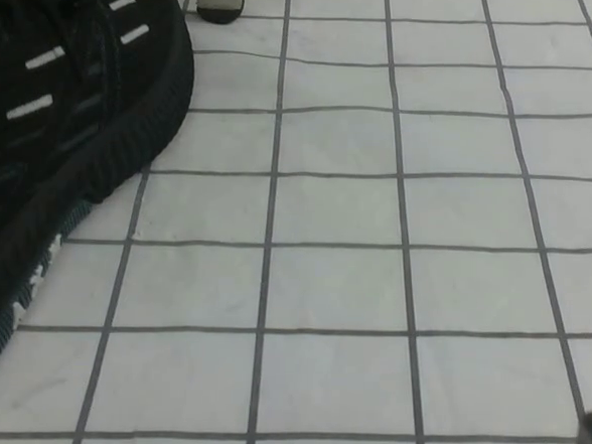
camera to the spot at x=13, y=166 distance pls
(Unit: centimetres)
32.9 cm

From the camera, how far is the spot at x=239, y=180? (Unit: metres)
0.396 m

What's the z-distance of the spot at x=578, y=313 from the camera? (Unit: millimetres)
332 mm

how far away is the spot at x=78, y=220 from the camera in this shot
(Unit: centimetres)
36.8 cm

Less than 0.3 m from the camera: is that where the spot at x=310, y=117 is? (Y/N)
N

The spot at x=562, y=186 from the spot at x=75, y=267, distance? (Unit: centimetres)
20.4 cm

